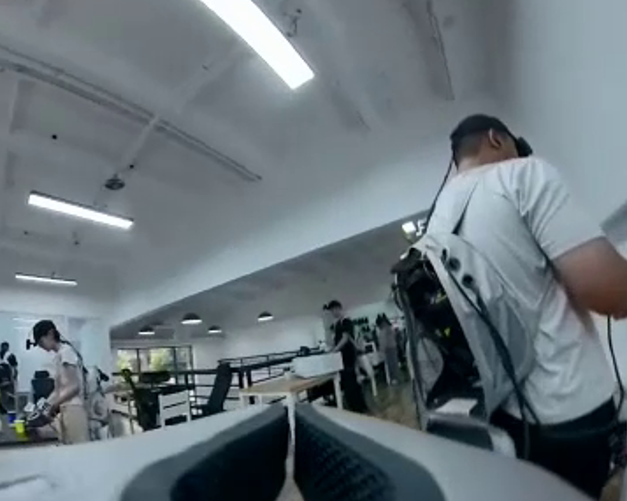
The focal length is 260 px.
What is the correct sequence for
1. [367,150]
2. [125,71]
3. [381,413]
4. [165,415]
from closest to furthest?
[125,71] < [165,415] < [367,150] < [381,413]

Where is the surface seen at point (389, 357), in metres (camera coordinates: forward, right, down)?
(5.819, 1.800, 2.479)

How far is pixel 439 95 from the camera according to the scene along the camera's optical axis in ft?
8.598

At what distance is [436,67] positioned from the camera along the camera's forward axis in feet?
7.630

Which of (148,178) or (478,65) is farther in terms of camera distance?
(148,178)

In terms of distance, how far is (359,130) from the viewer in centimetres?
304.8

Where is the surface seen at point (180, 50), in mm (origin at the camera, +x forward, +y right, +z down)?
(1760, -1049, -1671)

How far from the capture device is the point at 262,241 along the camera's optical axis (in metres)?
3.431

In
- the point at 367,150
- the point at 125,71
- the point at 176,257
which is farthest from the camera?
the point at 176,257

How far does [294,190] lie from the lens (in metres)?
3.349

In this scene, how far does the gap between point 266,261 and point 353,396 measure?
2.484 meters

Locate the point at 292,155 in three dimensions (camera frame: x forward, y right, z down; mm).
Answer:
(3466, -270, -1274)

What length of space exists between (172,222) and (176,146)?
2098mm

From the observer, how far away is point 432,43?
6.498ft

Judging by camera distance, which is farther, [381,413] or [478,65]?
[381,413]

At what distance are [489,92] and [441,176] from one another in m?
1.116

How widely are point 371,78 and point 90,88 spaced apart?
2613 mm

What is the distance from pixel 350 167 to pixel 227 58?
1699 mm

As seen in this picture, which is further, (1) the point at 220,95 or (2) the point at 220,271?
(2) the point at 220,271

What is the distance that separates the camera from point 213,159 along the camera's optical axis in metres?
3.080

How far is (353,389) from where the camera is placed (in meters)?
3.748

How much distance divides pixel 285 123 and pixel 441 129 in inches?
66.82

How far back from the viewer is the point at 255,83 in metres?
2.322
